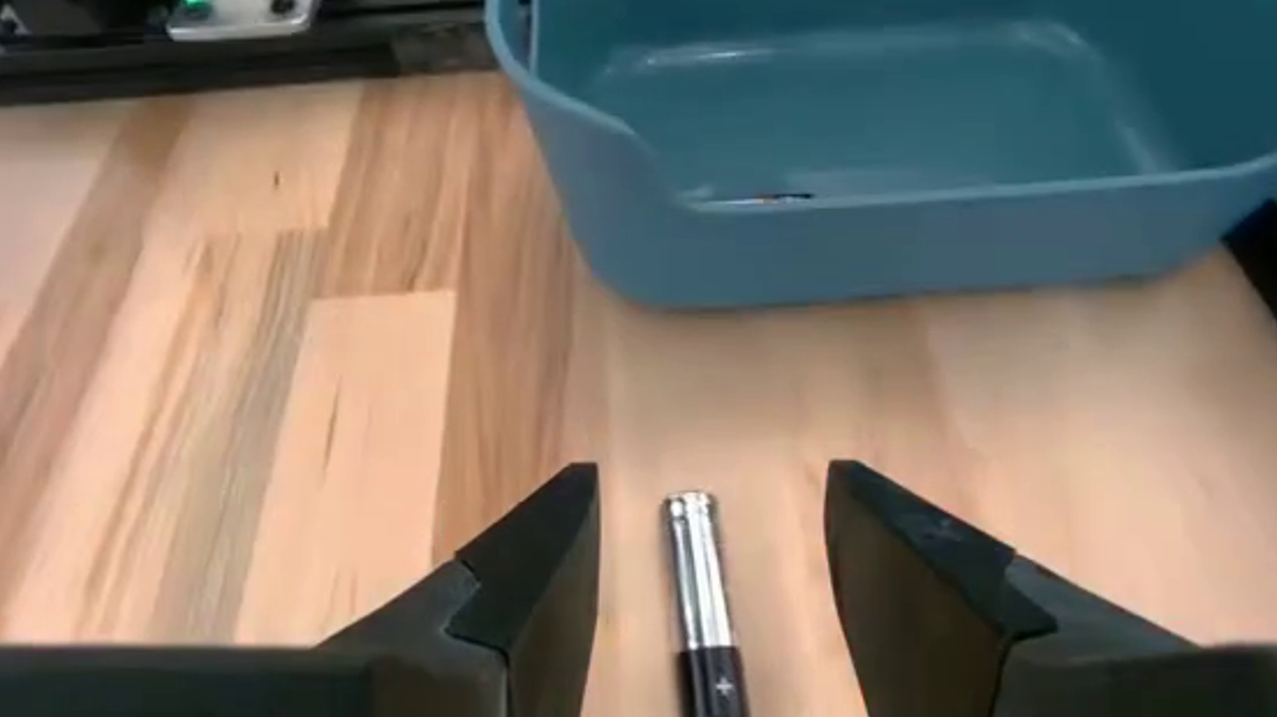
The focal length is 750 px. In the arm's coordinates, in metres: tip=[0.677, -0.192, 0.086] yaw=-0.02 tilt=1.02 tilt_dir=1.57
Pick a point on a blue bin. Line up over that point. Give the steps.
Blue bin: at (928, 158)
Going straight down, the gripper lands at: (698, 642)
Gap right in the image ≈ 0.080 m
Gap up in the image ≈ 0.149 m
Image right, in the arm's axes = (cos(yaw), sin(yaw)) = (cos(-0.02), sin(-0.02)) = (1.000, -0.020)
Image up, in the arm's axes = (-sin(yaw), cos(yaw)) = (0.020, 1.000)
Move = gap right × image right + gap up × image up = 0.080 × (1.000, -0.020) + 0.149 × (0.020, 1.000) = (0.083, 0.147) m
Target = tip + move = (0.677, -0.192) + (0.083, 0.147) = (0.760, -0.045) m
Distance to move = √(0.083² + 0.147²) = 0.169 m
Lined up before moving (within 0.02 m)? 0.169 ≥ 0.02, so no
